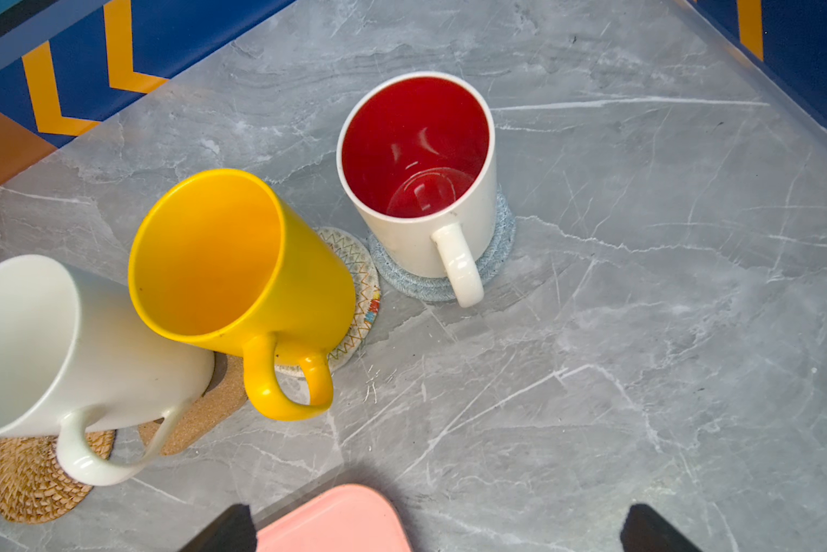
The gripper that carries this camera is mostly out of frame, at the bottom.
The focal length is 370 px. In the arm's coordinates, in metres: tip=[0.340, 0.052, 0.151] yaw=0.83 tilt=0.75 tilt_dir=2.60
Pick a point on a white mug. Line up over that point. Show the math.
White mug: at (60, 375)
Going straight down, the gripper lands at: (480, 462)
Offset right in the image ≈ -0.176 m
Offset up in the image ≈ 0.043 m
Image right, in the arm's axes = (cos(yaw), sin(yaw)) = (cos(0.83), sin(0.83)) = (0.675, 0.738)
Image up, in the arm's axes = (-sin(yaw), cos(yaw)) = (-0.738, 0.675)
Move = offset right × image right + offset up × image up = -0.176 × (0.675, 0.738) + 0.043 × (-0.738, 0.675) = (-0.151, -0.101) m
Goal = tip + move = (0.340, 0.052) + (-0.151, -0.101) = (0.189, -0.049) m
Length of the move = √((-0.151)² + (-0.101)²) = 0.182 m
Lined up to begin with (within 0.02 m)? 0.182 ≥ 0.02, so no
